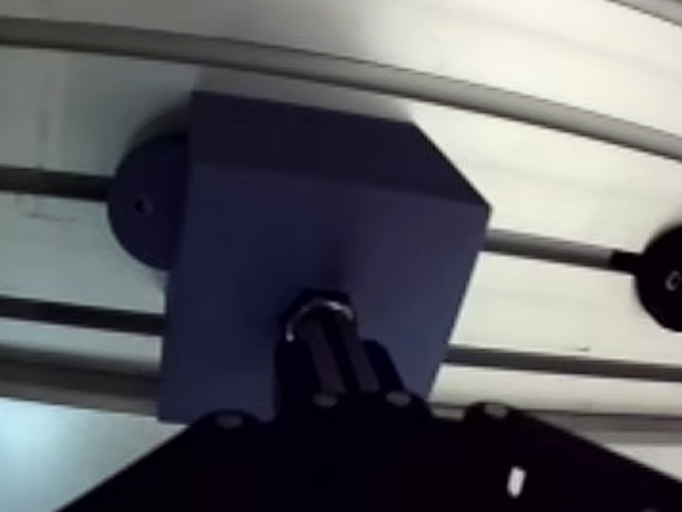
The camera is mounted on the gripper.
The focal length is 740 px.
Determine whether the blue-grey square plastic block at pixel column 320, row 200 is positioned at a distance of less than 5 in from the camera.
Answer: no
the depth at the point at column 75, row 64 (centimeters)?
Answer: 21.1 cm
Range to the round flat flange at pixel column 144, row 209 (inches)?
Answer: 8.9 in
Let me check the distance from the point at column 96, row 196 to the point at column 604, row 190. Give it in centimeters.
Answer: 18.4 cm
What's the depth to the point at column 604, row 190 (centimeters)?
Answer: 26.6 cm
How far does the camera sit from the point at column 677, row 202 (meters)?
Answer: 0.275 m
